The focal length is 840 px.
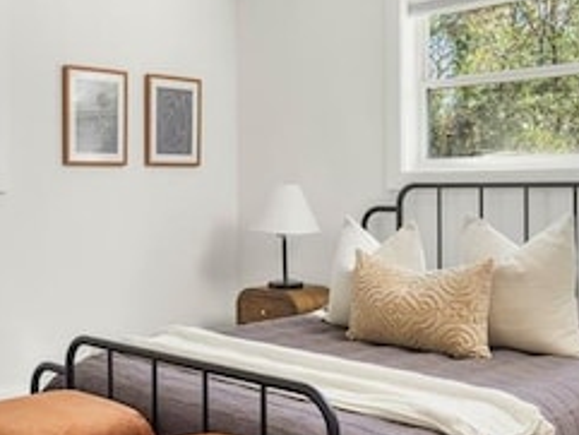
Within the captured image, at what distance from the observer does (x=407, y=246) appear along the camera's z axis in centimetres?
367

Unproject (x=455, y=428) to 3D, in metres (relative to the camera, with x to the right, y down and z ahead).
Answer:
(0.39, 0.51, 2.12)

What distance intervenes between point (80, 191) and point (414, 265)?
5.84 feet

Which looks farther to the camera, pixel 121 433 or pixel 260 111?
pixel 260 111

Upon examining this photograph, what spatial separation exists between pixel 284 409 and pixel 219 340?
84 cm

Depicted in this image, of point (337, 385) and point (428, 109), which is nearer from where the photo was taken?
point (337, 385)

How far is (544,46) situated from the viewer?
413 cm

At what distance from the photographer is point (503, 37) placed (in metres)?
4.25

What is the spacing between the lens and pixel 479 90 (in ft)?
14.2

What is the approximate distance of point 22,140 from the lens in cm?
402

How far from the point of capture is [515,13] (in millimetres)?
4208

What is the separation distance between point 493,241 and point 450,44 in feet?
4.30

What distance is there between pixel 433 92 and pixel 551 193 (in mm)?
861

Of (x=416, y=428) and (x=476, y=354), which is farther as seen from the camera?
(x=476, y=354)

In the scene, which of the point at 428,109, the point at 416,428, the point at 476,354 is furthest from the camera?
the point at 428,109

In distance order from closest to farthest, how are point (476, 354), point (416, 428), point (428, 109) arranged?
point (416, 428) → point (476, 354) → point (428, 109)

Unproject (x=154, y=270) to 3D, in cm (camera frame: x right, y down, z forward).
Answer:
(-77, 30, 472)

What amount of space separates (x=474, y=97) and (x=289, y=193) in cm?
105

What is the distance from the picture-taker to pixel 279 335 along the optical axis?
11.0ft

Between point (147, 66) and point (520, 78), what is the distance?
6.36 ft

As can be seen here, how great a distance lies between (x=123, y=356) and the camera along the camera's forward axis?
109 inches

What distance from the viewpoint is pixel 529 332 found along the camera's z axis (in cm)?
313

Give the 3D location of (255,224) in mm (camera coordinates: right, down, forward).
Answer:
(-197, 38, 4631)
